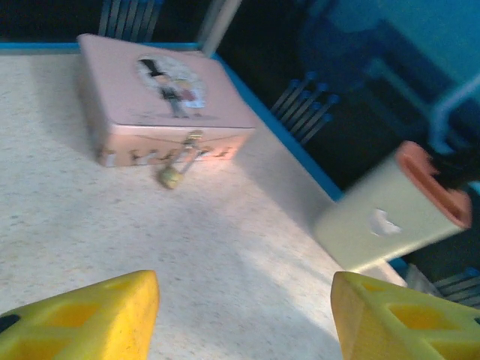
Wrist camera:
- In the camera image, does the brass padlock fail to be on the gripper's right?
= yes
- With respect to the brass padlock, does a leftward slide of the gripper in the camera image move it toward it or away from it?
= toward it
